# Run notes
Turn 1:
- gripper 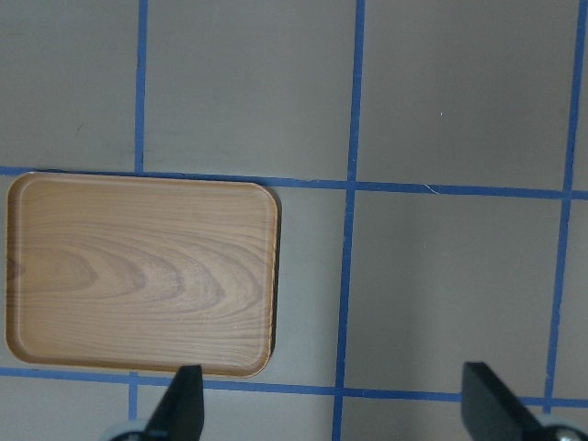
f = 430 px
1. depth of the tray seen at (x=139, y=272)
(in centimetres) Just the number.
50
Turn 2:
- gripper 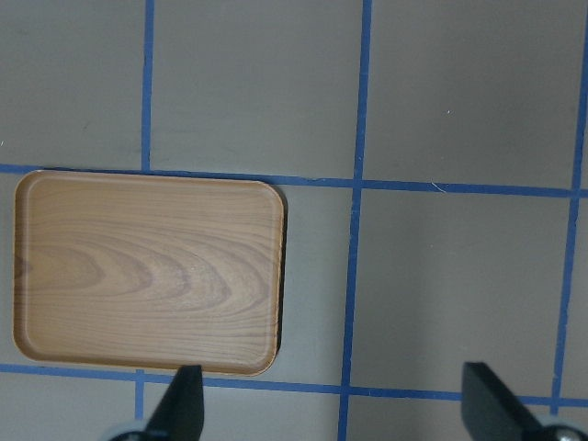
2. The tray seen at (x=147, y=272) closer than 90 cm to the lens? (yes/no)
Yes
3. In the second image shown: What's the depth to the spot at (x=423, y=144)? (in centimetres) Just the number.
48
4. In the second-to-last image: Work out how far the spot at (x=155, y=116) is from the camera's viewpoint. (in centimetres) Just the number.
49
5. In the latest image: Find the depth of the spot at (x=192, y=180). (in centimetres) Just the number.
49
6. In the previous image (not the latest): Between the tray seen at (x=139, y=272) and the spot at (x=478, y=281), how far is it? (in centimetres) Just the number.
39
